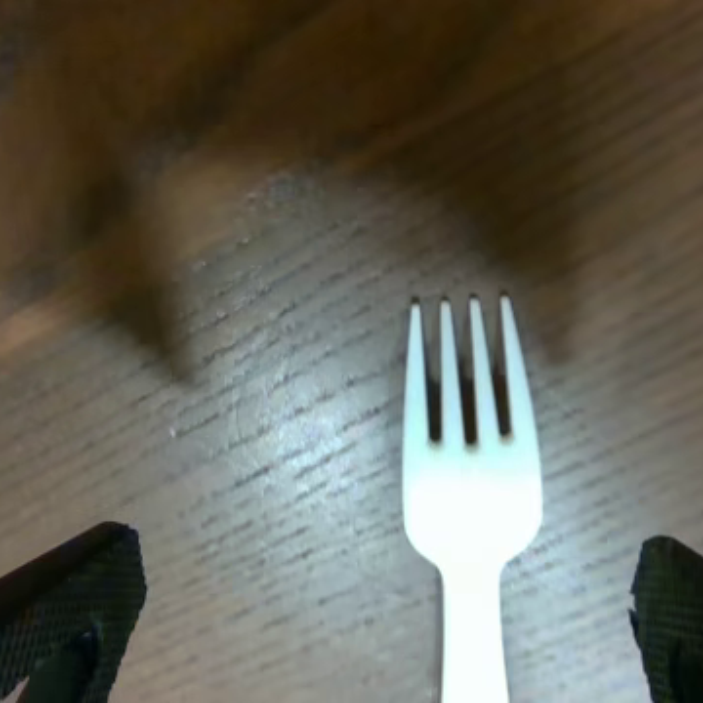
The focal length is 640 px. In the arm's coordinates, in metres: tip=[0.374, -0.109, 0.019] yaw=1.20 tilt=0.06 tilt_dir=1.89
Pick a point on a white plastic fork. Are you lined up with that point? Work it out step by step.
White plastic fork: pixel (469, 481)
Going straight down, the gripper lands at: (375, 466)
Gap right in the image ≈ 0.017 m
Gap up in the image ≈ 0.002 m
Image right, in the arm's axes = (cos(yaw), sin(yaw)) = (cos(1.20), sin(1.20)) = (0.362, 0.932)
Image up, in the arm's axes = (-sin(yaw), cos(yaw)) = (-0.932, 0.362)
Move = gap right × image right + gap up × image up = 0.017 × (0.362, 0.932) + 0.002 × (-0.932, 0.362) = (0.004, 0.017) m
New position = tip + move = (0.374, -0.109) + (0.004, 0.017) = (0.378, -0.092) m
Distance to move = √(0.004² + 0.017²) = 0.017 m
Lined up (within 0.02 m)? 0.017 < 0.02, so yes
